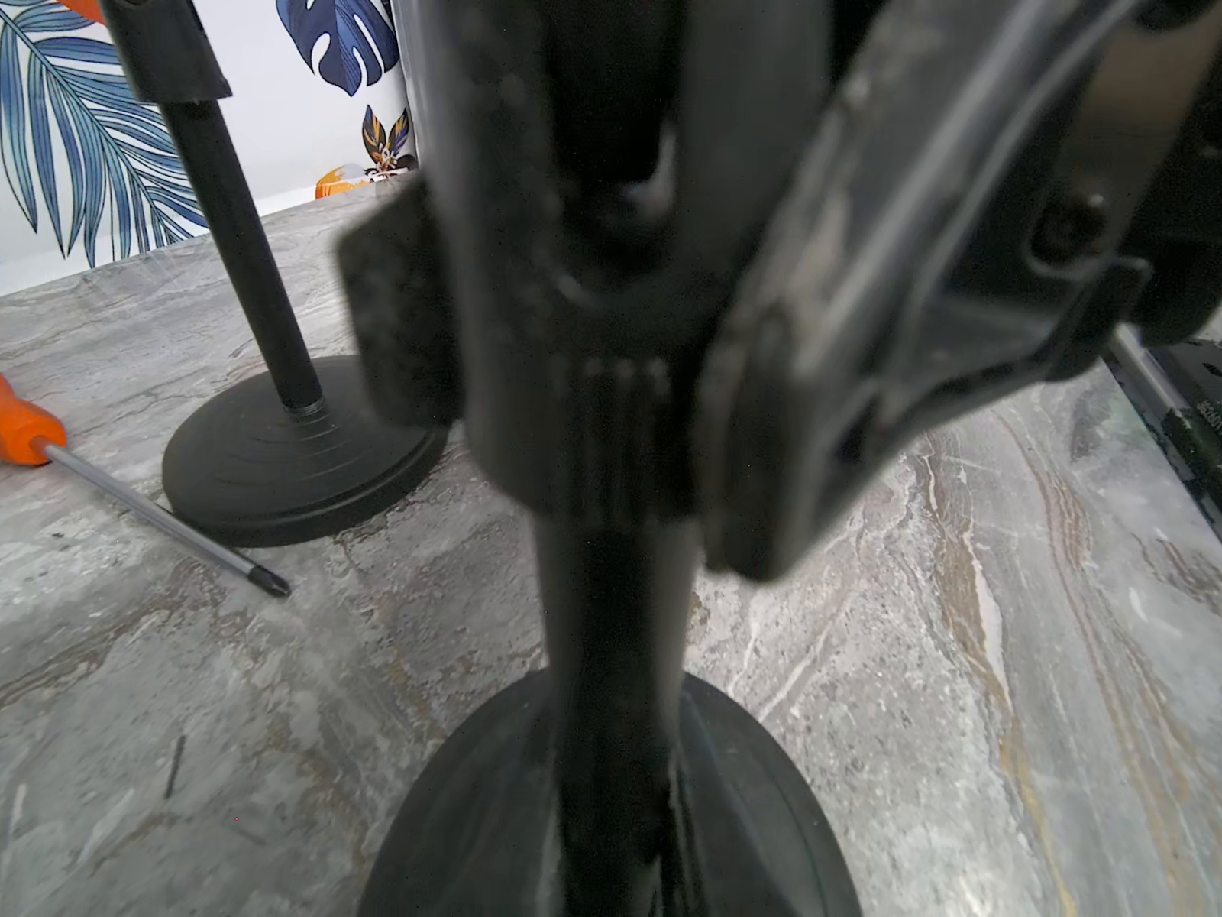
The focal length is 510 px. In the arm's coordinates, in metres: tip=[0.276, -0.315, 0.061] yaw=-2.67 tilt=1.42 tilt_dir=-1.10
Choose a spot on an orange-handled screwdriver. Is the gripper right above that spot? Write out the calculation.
Orange-handled screwdriver: at (11, 431)
Spot straight below the gripper: (616, 842)
Error right in the picture ≈ -0.256 m
Error up in the picture ≈ 0.126 m
Picture right, in the arm's axes = (cos(yaw), sin(yaw)) = (cos(-2.67), sin(-2.67)) = (-0.891, -0.454)
Picture up, in the arm's axes = (-sin(yaw), cos(yaw)) = (0.454, -0.891)
Move = error right · picture right + error up · picture up = -0.256 · (-0.891, -0.454) + 0.126 · (0.454, -0.891) = (0.285, 0.004) m
New position = tip + move = (0.276, -0.315) + (0.285, 0.004) = (0.561, -0.311) m
Distance to move = √(0.285² + 0.004²) = 0.285 m
Lined up (within 0.02 m)? 0.285 ≥ 0.02, so no
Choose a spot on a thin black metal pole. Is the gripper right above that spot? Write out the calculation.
Thin black metal pole: at (195, 119)
Spot straight below the gripper: (616, 842)
Error right in the picture ≈ -0.133 m
Error up in the picture ≈ 0.132 m
Picture right, in the arm's axes = (cos(yaw), sin(yaw)) = (cos(-2.67), sin(-2.67)) = (-0.891, -0.454)
Picture up, in the arm's axes = (-sin(yaw), cos(yaw)) = (0.454, -0.891)
Move = error right · picture right + error up · picture up = -0.133 · (-0.891, -0.454) + 0.132 · (0.454, -0.891) = (0.178, -0.057) m
New position = tip + move = (0.276, -0.315) + (0.178, -0.057) = (0.454, -0.372) m
Distance to move = √(0.178² + (-0.057)²) = 0.187 m
Lined up (within 0.02 m)? 0.187 ≥ 0.02, so no
